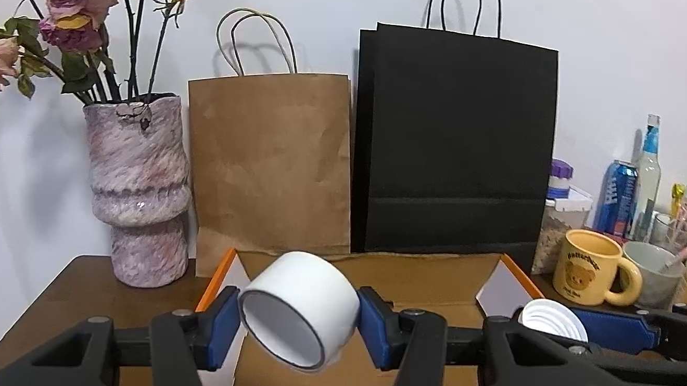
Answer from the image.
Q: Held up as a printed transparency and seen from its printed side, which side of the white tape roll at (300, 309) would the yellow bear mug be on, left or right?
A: right
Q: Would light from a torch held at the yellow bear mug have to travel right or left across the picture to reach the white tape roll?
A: left
